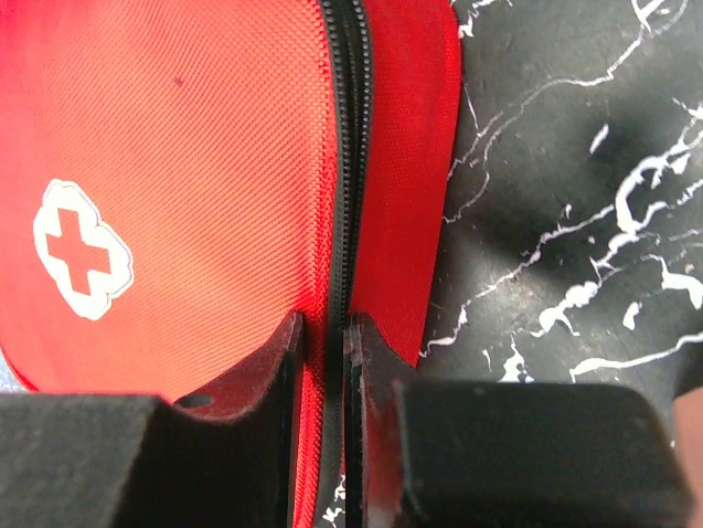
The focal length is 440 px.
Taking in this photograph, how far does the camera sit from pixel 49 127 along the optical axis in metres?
0.17

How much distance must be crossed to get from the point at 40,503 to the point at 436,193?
0.17m

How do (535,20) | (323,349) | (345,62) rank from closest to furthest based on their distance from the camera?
(345,62), (323,349), (535,20)

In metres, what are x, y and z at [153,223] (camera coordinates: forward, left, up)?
(0.149, 0.068, 0.014)

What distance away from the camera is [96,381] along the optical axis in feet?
0.66

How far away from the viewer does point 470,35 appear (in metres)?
0.17

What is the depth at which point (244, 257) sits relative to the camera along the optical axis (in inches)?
5.40

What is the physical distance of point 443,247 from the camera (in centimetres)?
20.2

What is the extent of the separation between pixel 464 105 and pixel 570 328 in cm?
10.3

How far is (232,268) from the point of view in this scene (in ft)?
0.46

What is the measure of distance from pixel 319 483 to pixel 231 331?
6.1cm

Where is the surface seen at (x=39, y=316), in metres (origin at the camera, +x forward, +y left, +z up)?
(0.213, 0.155, -0.026)

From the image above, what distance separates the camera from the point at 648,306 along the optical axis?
0.539ft

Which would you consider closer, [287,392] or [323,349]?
[287,392]

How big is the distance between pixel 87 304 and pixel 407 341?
0.452ft

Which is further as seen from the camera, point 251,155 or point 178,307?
point 178,307

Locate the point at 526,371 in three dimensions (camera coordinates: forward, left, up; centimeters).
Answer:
(19.7, -8.0, -4.9)

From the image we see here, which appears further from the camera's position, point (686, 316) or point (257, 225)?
point (686, 316)

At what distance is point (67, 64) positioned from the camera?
152mm

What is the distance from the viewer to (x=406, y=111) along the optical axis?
0.14 meters

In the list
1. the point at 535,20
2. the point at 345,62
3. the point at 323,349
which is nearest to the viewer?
the point at 345,62

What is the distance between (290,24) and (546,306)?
0.15 m

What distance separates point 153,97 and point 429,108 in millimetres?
92
